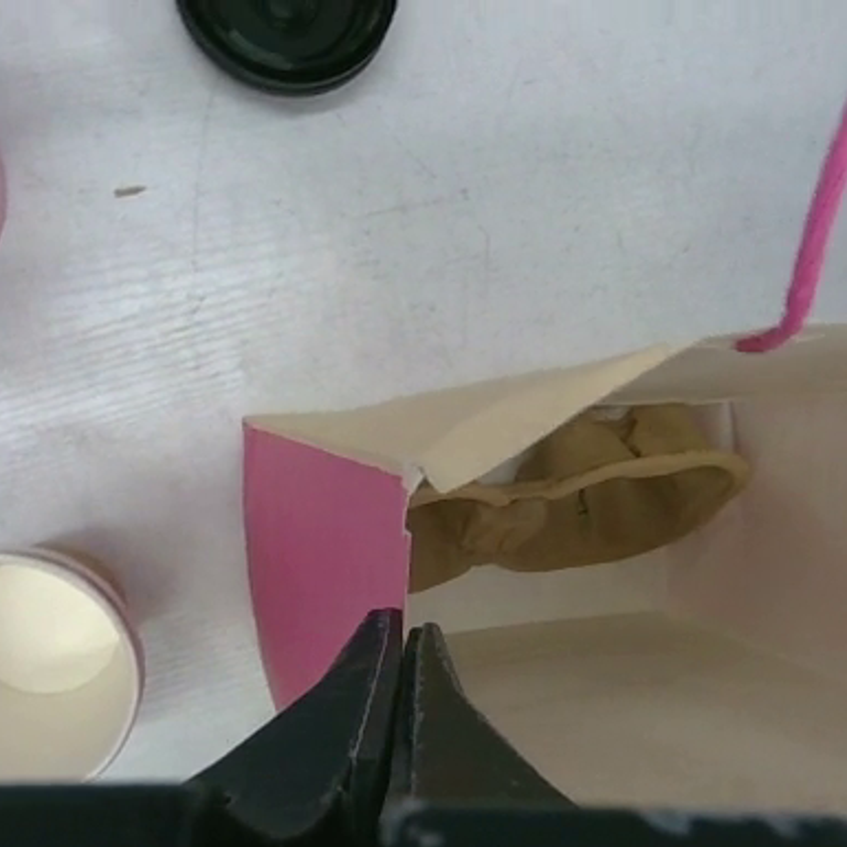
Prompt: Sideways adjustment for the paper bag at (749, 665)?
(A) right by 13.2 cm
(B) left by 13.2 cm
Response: A

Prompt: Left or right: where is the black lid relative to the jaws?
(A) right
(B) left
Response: B

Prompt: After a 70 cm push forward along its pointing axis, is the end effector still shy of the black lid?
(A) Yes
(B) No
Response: B

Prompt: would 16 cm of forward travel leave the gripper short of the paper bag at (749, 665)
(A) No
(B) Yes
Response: A

